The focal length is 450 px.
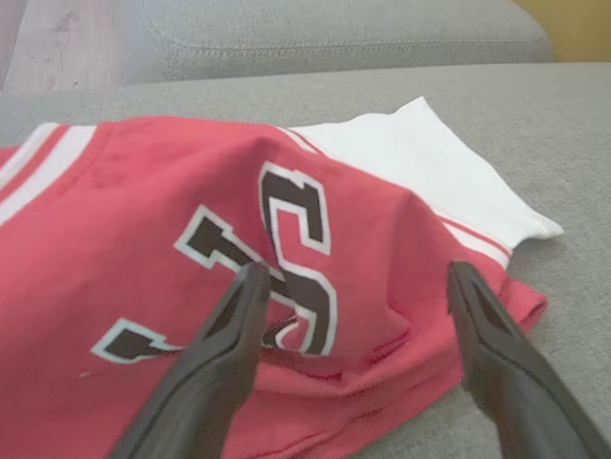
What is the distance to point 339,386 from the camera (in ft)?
0.419

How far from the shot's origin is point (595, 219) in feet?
0.725

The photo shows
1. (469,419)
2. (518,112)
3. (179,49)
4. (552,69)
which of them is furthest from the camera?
(179,49)

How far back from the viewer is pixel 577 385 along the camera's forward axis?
0.506ft

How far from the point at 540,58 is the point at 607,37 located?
9.7 centimetres

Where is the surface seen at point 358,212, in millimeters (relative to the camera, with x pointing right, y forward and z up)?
(15, 127, 5)

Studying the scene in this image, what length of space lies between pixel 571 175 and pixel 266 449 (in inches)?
9.12

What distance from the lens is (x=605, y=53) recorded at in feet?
1.923

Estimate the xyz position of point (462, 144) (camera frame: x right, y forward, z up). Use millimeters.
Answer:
(92, 254, 50)

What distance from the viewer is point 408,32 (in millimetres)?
524

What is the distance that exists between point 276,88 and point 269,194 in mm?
212

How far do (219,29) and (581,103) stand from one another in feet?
1.167

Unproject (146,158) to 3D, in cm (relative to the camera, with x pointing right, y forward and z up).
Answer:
(-4.7, 13.9, 2.1)

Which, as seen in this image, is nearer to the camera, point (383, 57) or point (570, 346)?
point (570, 346)

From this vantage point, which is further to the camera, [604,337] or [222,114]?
[222,114]

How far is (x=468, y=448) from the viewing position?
138 mm

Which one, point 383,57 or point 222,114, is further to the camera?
point 383,57

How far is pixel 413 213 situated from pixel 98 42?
1.305m

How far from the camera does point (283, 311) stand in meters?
0.123

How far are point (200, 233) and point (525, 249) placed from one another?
0.154 metres

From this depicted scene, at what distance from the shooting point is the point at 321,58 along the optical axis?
0.495 meters

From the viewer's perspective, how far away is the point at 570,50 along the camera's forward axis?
624mm

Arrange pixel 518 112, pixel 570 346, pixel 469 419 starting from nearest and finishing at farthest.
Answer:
1. pixel 469 419
2. pixel 570 346
3. pixel 518 112
